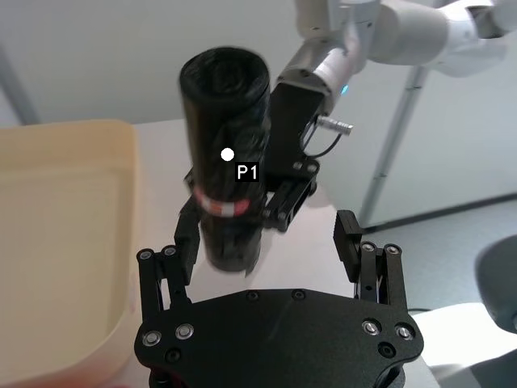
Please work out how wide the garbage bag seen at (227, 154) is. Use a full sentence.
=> To fit around the garbage bag seen at (227, 154), the fingers should spread 3.4 centimeters.
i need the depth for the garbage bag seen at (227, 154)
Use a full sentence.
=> From where the picture was taken, the garbage bag seen at (227, 154) is about 13.9 centimeters away.
